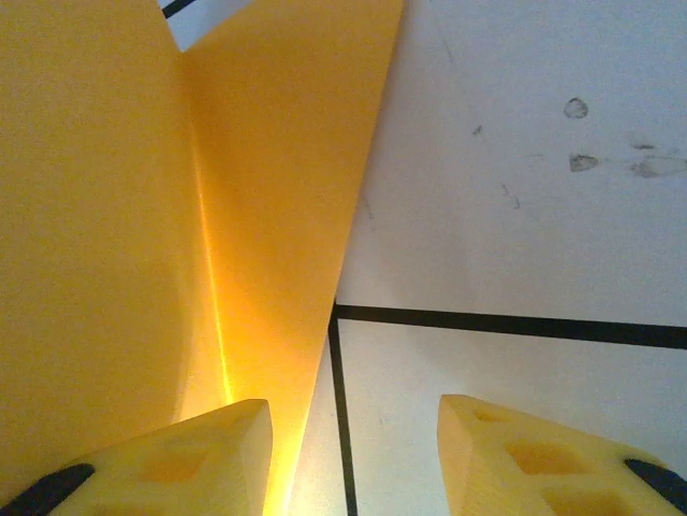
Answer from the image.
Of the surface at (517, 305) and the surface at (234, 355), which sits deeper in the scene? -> surface at (234, 355)
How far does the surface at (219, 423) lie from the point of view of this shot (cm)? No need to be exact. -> 8
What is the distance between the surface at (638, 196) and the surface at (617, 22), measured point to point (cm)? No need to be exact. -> 3
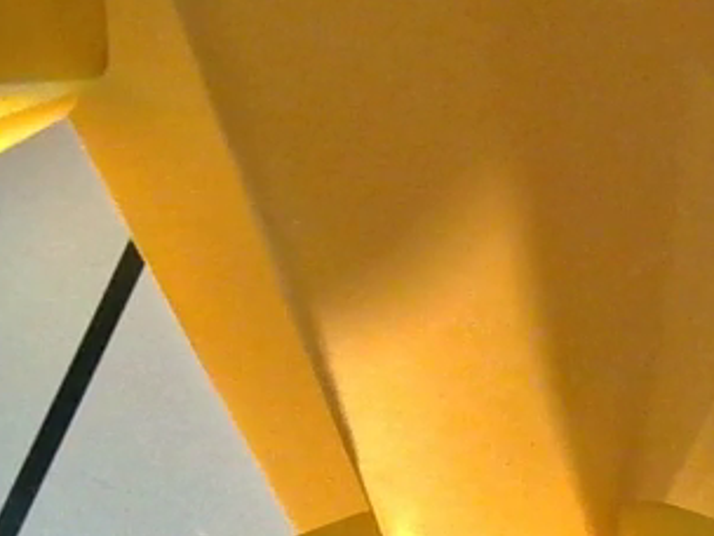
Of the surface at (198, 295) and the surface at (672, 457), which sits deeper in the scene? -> surface at (198, 295)
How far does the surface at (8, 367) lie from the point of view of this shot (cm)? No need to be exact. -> 14
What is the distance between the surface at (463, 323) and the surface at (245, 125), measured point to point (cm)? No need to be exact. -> 4
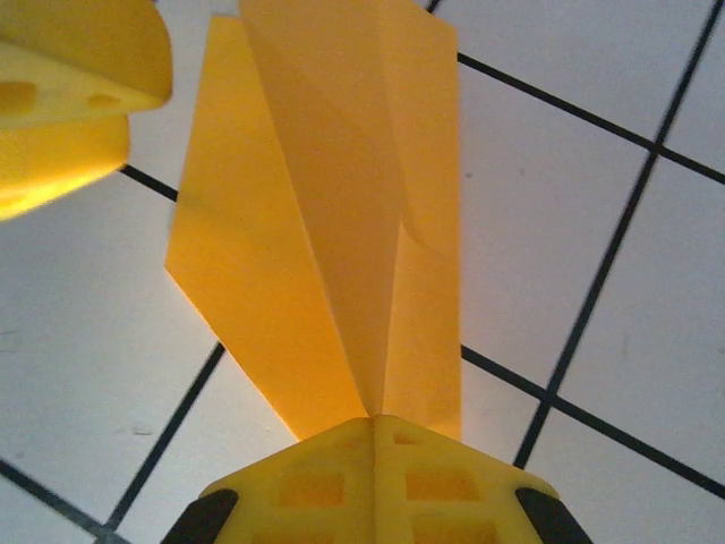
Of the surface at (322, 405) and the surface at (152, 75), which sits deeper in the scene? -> surface at (322, 405)
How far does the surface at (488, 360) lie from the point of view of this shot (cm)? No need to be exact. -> 14
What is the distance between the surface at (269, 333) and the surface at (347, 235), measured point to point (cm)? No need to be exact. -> 4
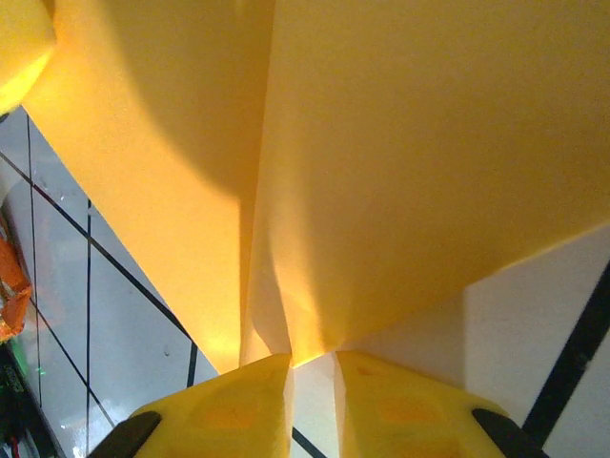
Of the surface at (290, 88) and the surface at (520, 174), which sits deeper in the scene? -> surface at (290, 88)
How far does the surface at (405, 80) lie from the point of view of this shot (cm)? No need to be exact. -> 7
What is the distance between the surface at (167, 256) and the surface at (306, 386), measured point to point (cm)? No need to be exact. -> 7
